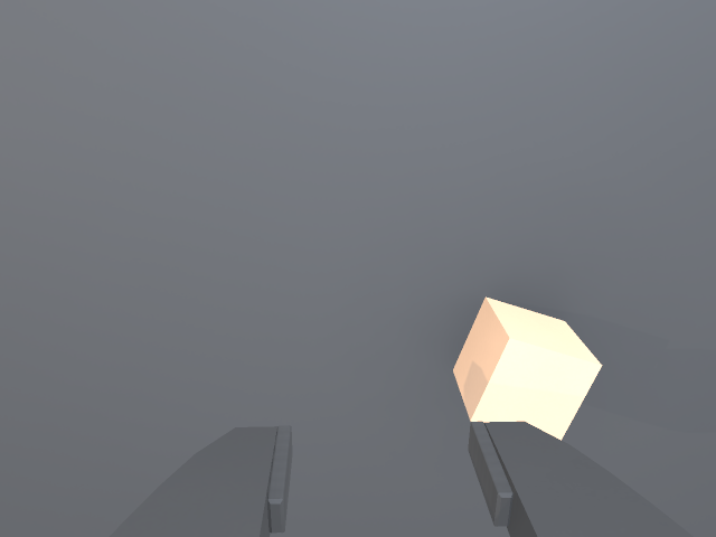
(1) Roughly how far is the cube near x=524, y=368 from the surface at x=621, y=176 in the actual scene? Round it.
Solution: 0.05 meters
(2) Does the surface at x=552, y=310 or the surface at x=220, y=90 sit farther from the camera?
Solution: The surface at x=552, y=310
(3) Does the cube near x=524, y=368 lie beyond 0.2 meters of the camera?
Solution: No
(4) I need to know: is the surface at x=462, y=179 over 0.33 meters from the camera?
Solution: No
